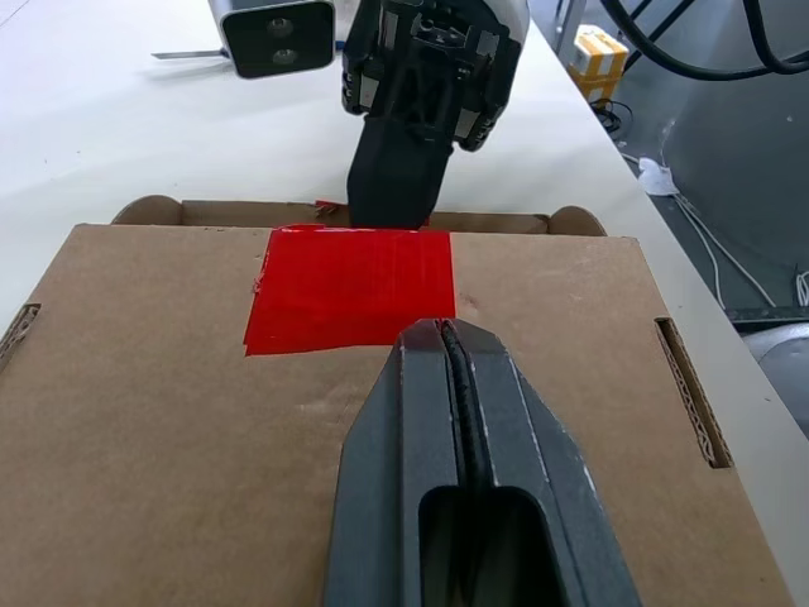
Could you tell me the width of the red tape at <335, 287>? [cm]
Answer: about 4.5 centimetres
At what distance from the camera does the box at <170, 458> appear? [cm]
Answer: about 8.9 centimetres
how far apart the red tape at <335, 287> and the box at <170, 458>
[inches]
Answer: about 1.9 inches
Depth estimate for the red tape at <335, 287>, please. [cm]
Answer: about 11.4 centimetres
